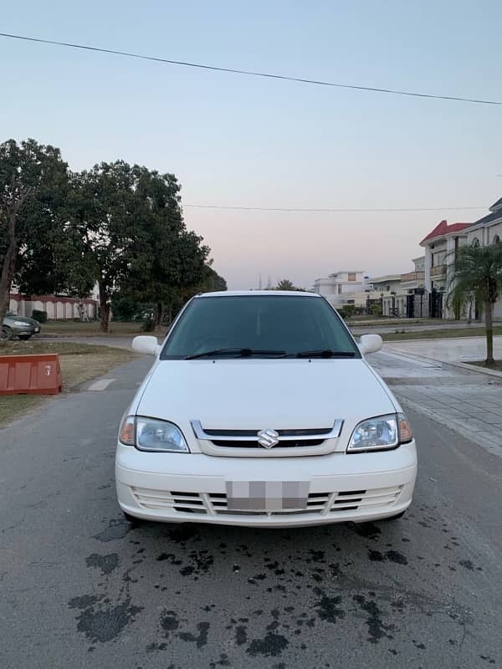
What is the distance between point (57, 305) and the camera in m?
66.6

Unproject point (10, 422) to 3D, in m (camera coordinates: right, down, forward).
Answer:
(-3.35, 1.23, 7.04)

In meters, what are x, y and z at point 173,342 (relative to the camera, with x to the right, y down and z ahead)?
(-0.65, 0.07, 4.27)

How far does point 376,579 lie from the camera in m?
2.89

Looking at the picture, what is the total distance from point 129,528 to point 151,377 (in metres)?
1.08

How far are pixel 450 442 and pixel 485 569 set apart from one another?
3.10 meters

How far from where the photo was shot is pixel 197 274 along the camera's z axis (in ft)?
105

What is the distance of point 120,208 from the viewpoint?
2850 cm

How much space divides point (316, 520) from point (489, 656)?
0.97 metres

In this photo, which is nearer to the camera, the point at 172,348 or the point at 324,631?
the point at 324,631

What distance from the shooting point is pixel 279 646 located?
91.7 inches

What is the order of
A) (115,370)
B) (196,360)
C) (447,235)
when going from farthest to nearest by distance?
1. (447,235)
2. (115,370)
3. (196,360)

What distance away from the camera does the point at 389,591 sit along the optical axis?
2768mm

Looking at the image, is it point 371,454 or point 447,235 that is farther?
point 447,235

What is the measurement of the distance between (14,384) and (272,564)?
25.1 ft

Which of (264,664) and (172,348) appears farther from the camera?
(172,348)

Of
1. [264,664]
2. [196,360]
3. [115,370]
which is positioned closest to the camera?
[264,664]

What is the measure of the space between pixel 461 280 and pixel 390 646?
1163 centimetres

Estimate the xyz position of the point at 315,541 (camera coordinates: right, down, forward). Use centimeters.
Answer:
(43, 138, 337)

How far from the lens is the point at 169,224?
31.4 m

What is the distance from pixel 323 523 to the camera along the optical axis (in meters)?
2.83

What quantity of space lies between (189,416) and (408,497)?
4.56ft

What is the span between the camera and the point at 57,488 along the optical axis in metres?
4.40
